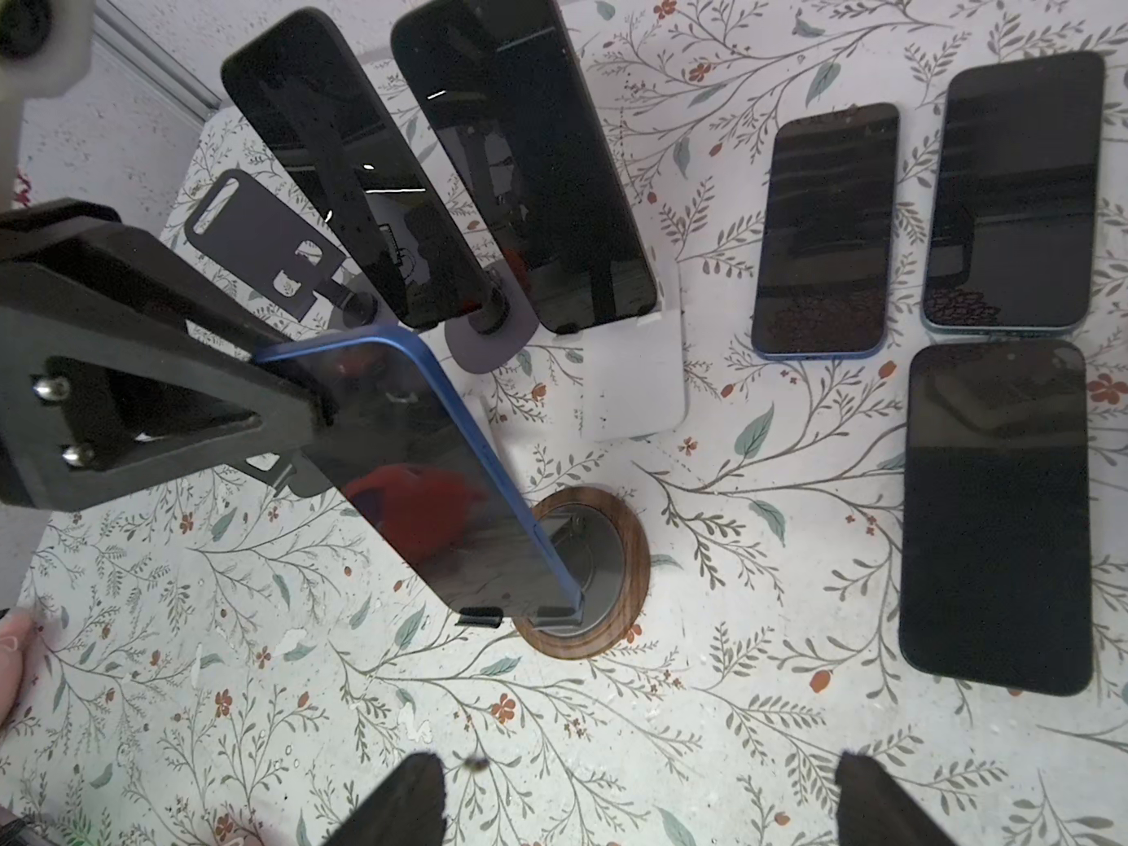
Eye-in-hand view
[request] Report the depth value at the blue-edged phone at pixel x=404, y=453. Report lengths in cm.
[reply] 18.9 cm
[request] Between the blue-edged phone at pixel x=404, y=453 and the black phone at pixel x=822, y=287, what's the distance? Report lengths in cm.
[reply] 23.4 cm
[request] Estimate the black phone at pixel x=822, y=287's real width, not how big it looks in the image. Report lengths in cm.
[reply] 7.0 cm
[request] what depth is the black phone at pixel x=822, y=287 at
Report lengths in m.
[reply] 0.304 m
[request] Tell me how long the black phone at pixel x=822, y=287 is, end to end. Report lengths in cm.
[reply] 14.7 cm
